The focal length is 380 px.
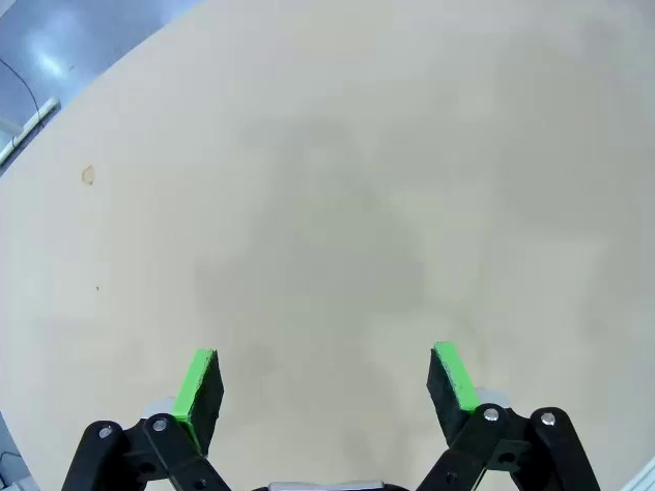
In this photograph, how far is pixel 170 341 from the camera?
0.262 meters

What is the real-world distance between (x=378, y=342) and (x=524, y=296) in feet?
0.357

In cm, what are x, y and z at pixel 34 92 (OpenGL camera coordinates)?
(-153.3, 81.4, -142.4)

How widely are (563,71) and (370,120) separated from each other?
7.20 inches

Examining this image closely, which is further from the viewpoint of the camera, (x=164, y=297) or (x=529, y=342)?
(x=164, y=297)

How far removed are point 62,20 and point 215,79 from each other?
220.5cm

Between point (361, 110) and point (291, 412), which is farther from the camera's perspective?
point (361, 110)

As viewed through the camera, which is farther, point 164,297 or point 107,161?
point 107,161

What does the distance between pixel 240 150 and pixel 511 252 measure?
212 mm

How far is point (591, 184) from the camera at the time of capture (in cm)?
24.3

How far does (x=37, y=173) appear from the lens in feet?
0.990

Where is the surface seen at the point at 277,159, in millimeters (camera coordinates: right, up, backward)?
(-37, 64, -272)

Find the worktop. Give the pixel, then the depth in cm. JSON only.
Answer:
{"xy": [326, 256], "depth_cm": 25.8}

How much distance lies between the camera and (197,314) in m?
0.262

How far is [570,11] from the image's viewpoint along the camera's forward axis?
0.868 ft

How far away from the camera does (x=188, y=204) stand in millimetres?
275

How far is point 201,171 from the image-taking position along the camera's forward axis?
0.910ft

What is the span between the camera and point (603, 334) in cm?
22.7
